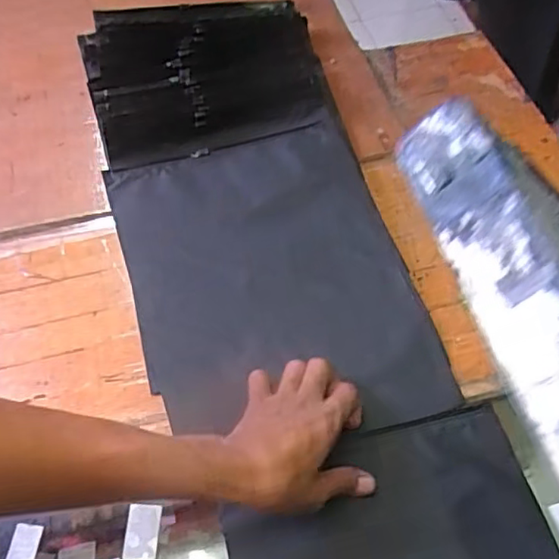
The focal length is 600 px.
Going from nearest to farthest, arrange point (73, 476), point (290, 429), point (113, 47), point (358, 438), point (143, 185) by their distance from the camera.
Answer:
point (73, 476), point (290, 429), point (358, 438), point (143, 185), point (113, 47)

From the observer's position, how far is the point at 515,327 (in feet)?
0.554

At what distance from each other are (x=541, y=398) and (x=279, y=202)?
484 millimetres

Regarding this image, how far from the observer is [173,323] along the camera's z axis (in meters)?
0.567

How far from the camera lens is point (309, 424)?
0.453 meters

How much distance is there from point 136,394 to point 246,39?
458 mm

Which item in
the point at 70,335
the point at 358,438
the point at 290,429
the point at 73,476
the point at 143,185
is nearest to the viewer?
the point at 73,476

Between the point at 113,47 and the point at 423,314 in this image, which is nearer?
the point at 423,314

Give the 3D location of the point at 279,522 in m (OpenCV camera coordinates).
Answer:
(0.000, 0.193, 0.475)

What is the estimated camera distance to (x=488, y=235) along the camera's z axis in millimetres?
181

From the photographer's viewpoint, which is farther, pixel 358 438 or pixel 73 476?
pixel 358 438

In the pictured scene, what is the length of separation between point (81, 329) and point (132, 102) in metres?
0.252

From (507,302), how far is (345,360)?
389 millimetres

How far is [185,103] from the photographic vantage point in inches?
26.36

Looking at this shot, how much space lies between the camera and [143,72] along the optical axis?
0.701 m

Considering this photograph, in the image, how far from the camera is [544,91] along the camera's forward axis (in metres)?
1.171

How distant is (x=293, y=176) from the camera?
64.5cm

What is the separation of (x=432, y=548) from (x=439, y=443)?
8.4 cm

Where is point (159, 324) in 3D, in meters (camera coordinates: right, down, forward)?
(-0.113, 0.042, 0.566)

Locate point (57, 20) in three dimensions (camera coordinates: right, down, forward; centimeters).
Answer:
(-29.1, -34.0, 80.6)

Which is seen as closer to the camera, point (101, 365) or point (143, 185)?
point (101, 365)

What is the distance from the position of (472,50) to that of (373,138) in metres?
0.227

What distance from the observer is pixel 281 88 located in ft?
2.301
